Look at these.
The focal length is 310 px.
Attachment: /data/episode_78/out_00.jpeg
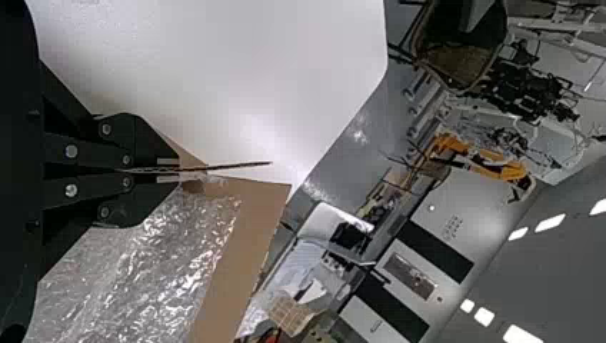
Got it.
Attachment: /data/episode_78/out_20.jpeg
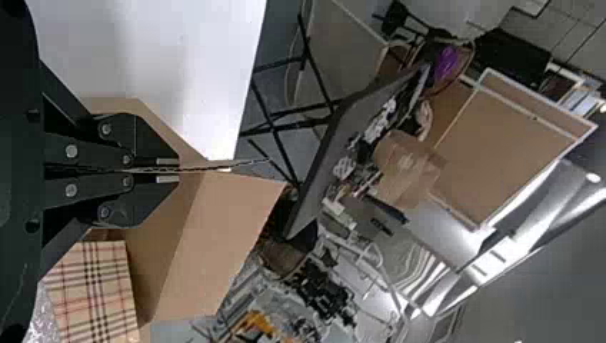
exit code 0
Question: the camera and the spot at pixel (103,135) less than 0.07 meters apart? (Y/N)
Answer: N

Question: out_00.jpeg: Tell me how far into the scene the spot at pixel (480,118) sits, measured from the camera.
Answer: 4.45 meters

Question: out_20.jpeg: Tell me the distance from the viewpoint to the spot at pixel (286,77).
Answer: 2.00 meters

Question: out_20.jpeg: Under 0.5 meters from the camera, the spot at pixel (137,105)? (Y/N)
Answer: Y

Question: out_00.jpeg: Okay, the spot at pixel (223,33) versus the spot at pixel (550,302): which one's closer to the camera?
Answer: the spot at pixel (223,33)

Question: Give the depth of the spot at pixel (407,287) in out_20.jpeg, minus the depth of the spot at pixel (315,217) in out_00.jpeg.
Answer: 3.66 meters

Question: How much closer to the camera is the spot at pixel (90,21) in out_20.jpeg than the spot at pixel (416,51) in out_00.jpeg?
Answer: 1.41 meters

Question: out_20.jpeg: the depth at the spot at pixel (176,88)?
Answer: 0.38 meters

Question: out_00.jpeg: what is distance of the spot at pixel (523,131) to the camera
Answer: 3.56 meters

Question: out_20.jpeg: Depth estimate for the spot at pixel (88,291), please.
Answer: 0.31 meters

